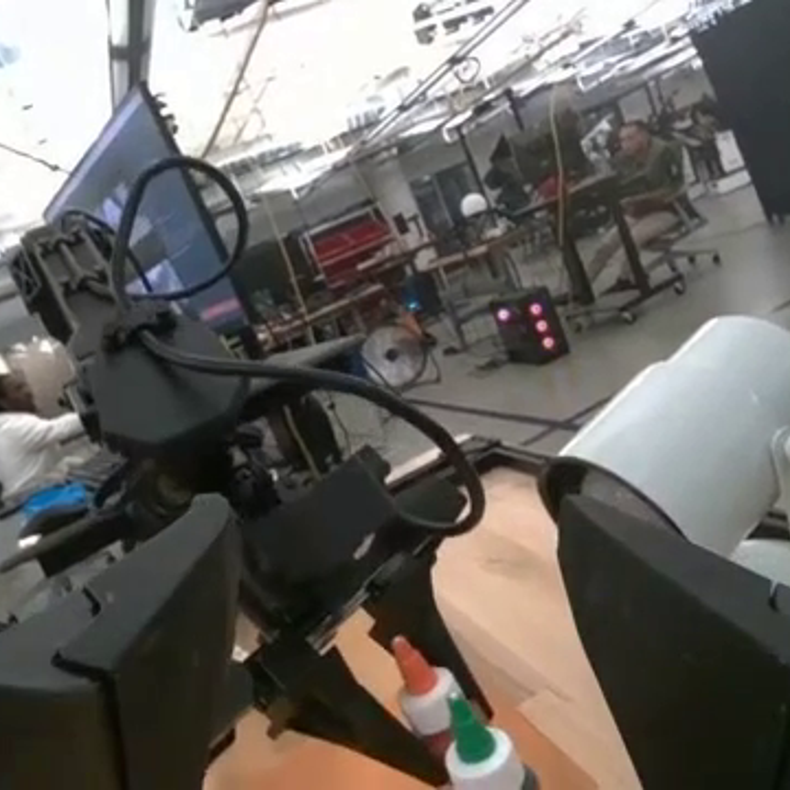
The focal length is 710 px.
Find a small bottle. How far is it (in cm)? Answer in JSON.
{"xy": [431, 683], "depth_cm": 30.9}
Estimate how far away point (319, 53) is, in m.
4.766
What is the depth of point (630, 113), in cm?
491.2
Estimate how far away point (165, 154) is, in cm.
118.0
